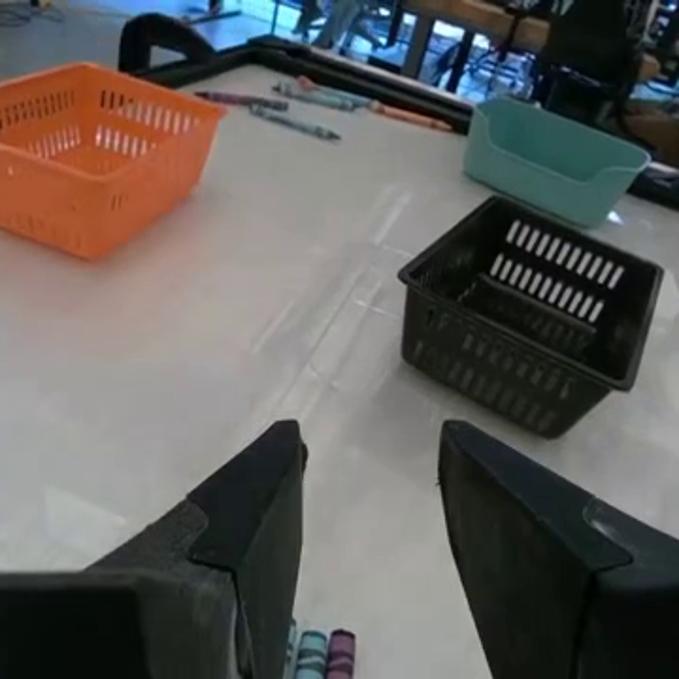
Query: how far do my fingers have to go to hit the orange basket seen at 68,148, each way
Result: 0.181 m left / 0.041 m up / 0.343 m forward
Query: How far left/right must the TCP travel to sit in line with the black basket seen at 529,298?
Result: 0.129 m right
Query: Along the viewing direction, how far away is the black basket seen at 529,298?
Result: 0.398 m
